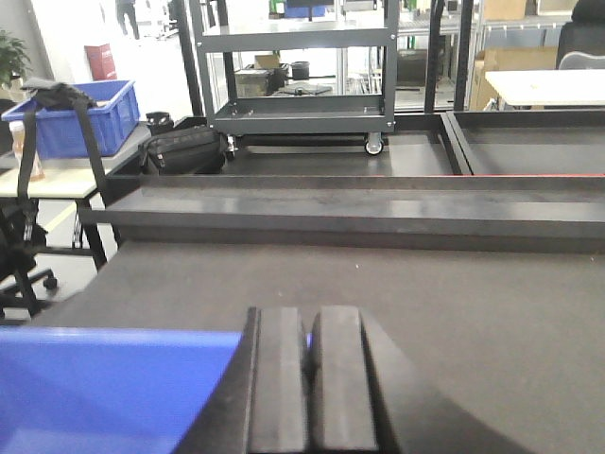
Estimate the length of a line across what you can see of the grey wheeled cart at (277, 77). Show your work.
Real span ≈ 66.9 cm
Edges: (199, 77), (395, 77)
Span in the image = 395 - 199 = 196 px
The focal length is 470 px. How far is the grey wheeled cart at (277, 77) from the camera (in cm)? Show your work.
Depth = focal length × real span / span in the image = 470 × 66.9 / 196 = 160.4 cm
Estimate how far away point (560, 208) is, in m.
1.014
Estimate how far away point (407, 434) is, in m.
0.067
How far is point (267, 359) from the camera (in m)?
0.089
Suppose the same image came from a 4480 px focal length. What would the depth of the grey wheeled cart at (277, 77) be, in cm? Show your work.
Depth = focal length × real span / span in the image = 4480 × 66.9 / 196 = 1529.1 cm
